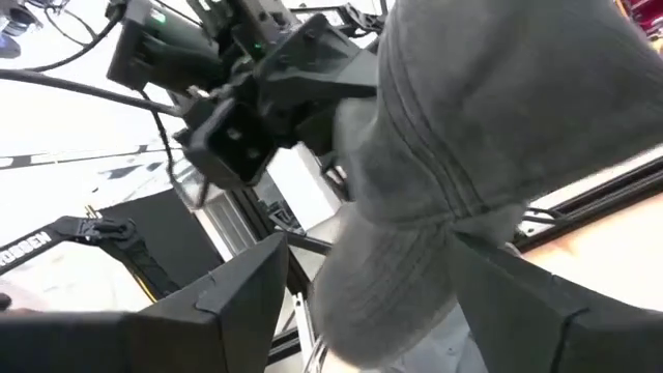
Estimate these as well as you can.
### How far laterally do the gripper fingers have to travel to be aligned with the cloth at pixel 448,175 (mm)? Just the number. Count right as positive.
26

